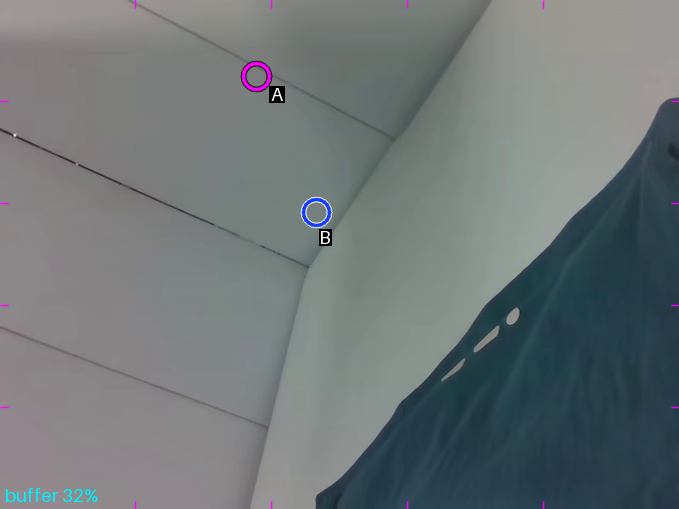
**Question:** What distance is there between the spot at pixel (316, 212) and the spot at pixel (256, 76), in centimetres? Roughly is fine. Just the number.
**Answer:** 30

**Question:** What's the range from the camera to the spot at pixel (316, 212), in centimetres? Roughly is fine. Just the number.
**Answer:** 125

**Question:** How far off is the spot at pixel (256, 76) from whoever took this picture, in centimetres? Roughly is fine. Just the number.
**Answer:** 106

